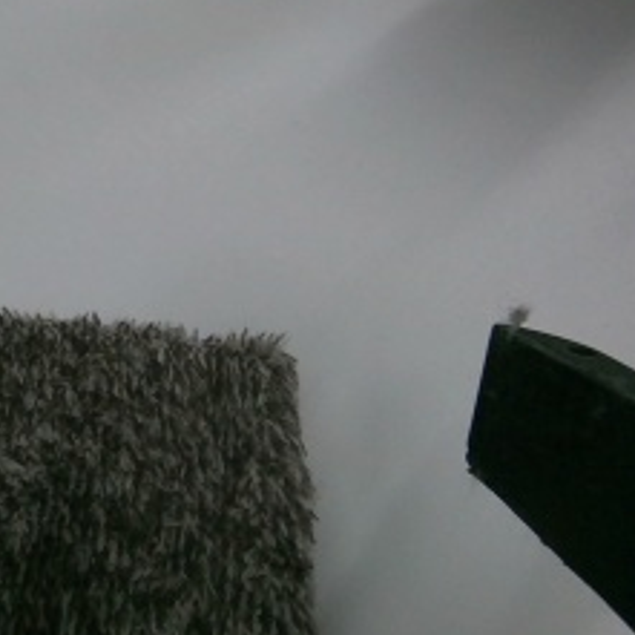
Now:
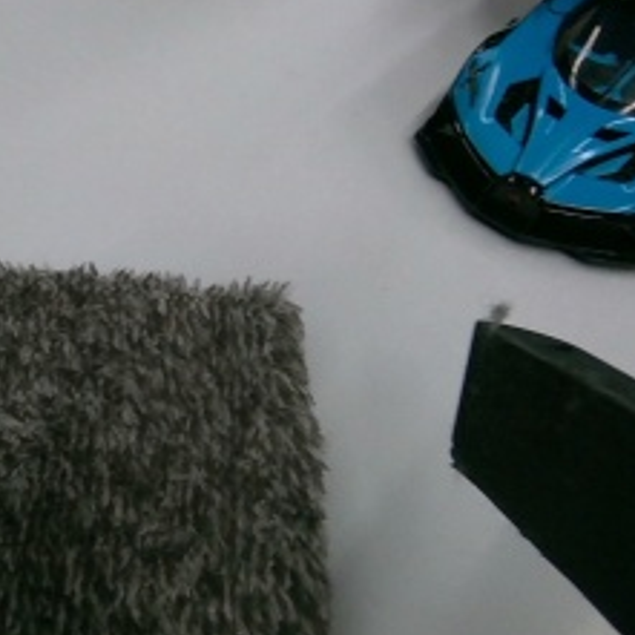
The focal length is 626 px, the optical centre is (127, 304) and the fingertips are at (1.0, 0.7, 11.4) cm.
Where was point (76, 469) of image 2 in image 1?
[73, 514]
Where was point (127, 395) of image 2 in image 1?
[125, 442]
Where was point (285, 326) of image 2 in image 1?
[280, 377]
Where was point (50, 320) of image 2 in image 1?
[53, 368]
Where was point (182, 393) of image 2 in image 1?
[179, 442]
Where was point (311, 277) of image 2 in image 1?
[309, 326]
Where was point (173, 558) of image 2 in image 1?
[165, 604]
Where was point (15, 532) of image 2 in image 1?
[14, 574]
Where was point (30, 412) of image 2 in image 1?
[32, 456]
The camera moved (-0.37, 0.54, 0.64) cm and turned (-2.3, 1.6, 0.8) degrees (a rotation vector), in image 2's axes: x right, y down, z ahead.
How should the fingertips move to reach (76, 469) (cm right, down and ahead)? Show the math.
Same point in image 1: (73, 514)
Lens distortion: small
Without the rotation = (73, 514) rotated by (2.3, -1.6, -0.8) degrees = (59, 488)
Disparity in y = 488 - 469 = 19 px
Pixels from centre = 488 - 304 = 184 px
Depth = (focal length · move down - pixels from centre · move ahead) / disparity = (626 · 0.54 - 184 · 0.64) / 19 = (338.04 - 117.76) / 19 = 220.28 / 19 = 11.6 cm
Right of the camera = (x - centre x) · depth / focal length = (76 - 127) · 11.6 / 626 = -0.9 cm
Down from the camera = (y - centre y) · depth / focal length = (469 - 304) · 11.6 / 626 = 3.1 cm
Offset = (right, down, depth) - fingertips = (-0.9, 3.1, 11.6) - (1.0, 0.7, 11.4) = (-1.9, 2.4, 0.2) cm
Is that point where the fingertips would close? no
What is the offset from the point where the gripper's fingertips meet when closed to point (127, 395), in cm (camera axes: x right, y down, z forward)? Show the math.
Same point in image 1: (125, 442)
Lens distortion: small
Without the rotation = (125, 442) rotated by (2.3, -1.6, -0.8) degrees = (109, 416)
Disparity in y = 416 - 395 = 21 px
Pixels from centre = 416 - 304 = 112 px
Depth = (focal length · move down - pixels from centre · move ahead) / disparity = (626 · 0.54 - 112 · 0.64) / 21 = (338.04 - 71.68) / 21 = 266.36 / 21 = 12.7 cm
Right of the camera = (x - centre x) · depth / focal length = (127 - 127) · 12.7 / 626 = 0.0 cm
Down from the camera = (y - centre y) · depth / focal length = (395 - 304) · 12.7 / 626 = 1.8 cm
Offset = (right, down, depth) - fingertips = (0.0, 1.8, 12.7) - (1.0, 0.7, 11.4) = (-1.0, 1.1, 1.3) cm
Is that point where the fingertips would close? maybe
